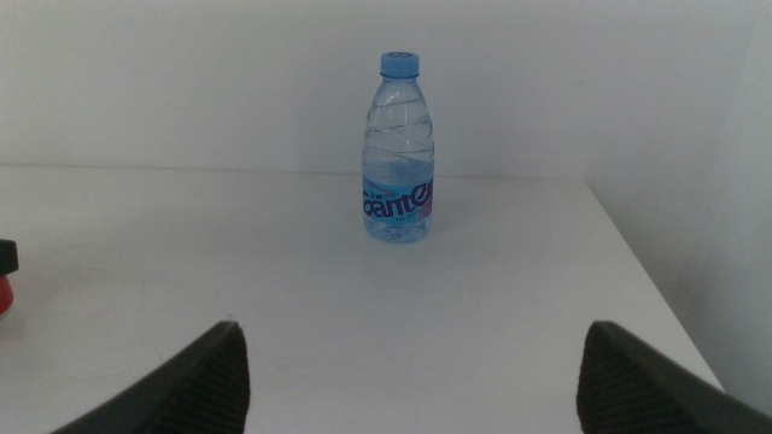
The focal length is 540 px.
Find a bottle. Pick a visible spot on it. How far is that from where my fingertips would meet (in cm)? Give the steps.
Where the fingertips would meet: at (411, 366), depth ≈ 11.9 cm
Bottle: at (398, 151), depth ≈ 47.6 cm
Ahead = object depth − fingertip depth = 47.6 − 11.9 = 35.7 cm
Right of the fingertips ≈ 1.1 cm
Down from the fingertips ≈ -9.2 cm
Straight-line distance = √(ahead² + right² + down²) = √(35.7² + 1.1² + (-9.2)²) = 36.9 cm
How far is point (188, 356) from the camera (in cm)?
9.9
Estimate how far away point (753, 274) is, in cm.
54.3
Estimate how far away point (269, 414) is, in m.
0.33
